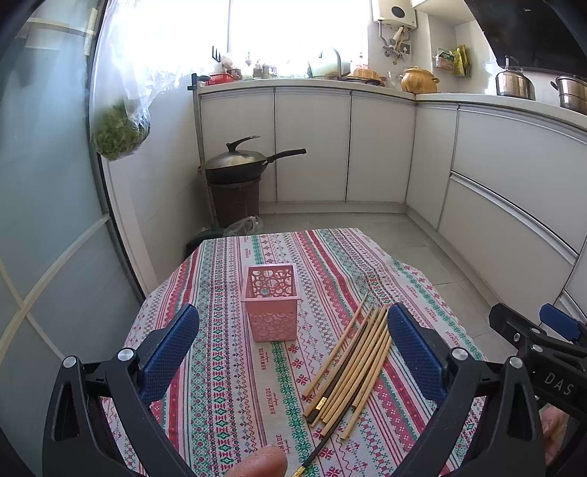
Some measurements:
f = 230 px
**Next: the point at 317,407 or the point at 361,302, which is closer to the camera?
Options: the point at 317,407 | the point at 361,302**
the point at 317,407

